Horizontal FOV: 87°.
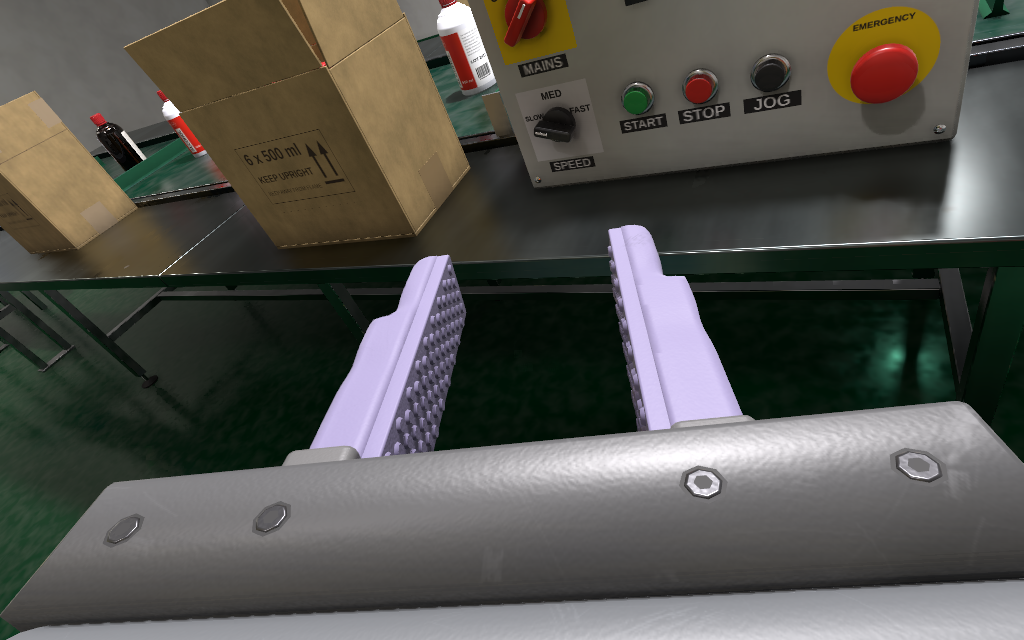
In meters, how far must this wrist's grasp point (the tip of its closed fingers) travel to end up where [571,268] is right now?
0.357

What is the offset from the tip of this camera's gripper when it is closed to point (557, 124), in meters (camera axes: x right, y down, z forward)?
(0.039, -0.178, 0.379)

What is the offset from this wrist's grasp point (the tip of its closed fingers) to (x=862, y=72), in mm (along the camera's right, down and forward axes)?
(244, -163, 233)

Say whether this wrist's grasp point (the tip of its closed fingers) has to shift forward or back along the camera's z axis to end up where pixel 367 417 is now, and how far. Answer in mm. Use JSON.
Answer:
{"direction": "back", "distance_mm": 55}

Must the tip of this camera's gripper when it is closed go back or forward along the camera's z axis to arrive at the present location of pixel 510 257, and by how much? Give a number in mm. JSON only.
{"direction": "forward", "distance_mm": 379}

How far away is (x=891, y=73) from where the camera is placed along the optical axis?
37.8 cm

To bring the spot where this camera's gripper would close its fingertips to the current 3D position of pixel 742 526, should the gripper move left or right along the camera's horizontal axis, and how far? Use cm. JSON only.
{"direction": "right", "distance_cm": 1.6}

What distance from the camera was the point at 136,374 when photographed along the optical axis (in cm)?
216.4

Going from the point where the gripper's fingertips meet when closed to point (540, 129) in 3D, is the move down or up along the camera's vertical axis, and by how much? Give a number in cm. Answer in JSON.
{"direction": "up", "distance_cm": 17.2}

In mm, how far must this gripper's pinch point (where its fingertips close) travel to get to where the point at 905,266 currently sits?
357

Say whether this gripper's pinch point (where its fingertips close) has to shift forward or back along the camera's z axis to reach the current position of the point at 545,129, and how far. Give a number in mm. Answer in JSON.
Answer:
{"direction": "forward", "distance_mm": 374}

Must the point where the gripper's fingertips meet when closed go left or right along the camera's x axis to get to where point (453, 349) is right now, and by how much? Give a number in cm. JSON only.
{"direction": "left", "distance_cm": 2.1}

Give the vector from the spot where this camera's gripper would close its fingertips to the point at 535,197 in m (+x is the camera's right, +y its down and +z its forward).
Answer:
(0.020, -0.124, 0.456)

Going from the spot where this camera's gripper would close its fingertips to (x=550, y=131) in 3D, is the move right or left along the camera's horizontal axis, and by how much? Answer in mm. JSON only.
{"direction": "right", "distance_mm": 31}

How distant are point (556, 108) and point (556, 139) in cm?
3.1

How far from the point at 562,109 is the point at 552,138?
30mm

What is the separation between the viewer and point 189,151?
1606 mm

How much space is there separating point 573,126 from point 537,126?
35 millimetres

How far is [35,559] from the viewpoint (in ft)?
5.352

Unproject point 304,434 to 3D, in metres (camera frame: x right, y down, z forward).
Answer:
(-0.627, 0.346, 1.635)
